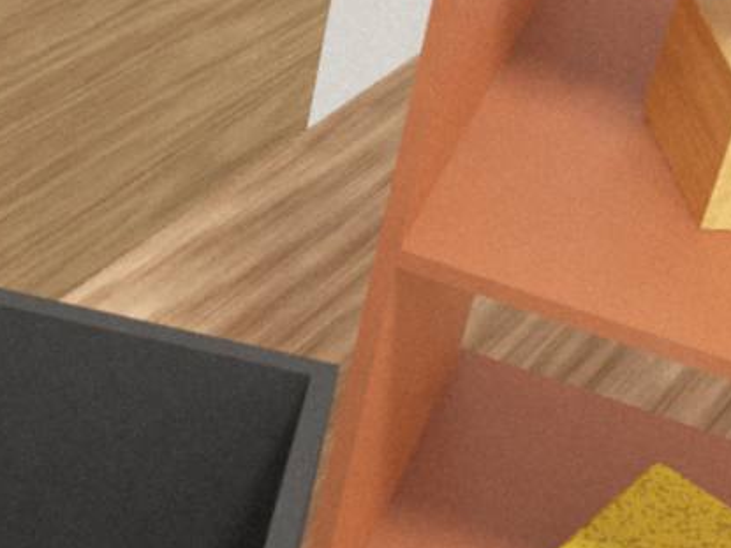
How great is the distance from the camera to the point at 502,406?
2.637ft

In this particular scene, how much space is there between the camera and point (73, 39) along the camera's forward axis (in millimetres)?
1094

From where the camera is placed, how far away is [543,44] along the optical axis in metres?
0.648

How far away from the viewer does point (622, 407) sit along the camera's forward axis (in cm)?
81.6

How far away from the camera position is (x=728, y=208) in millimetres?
572

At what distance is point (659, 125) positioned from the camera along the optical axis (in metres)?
0.610

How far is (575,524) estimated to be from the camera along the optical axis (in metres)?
0.755
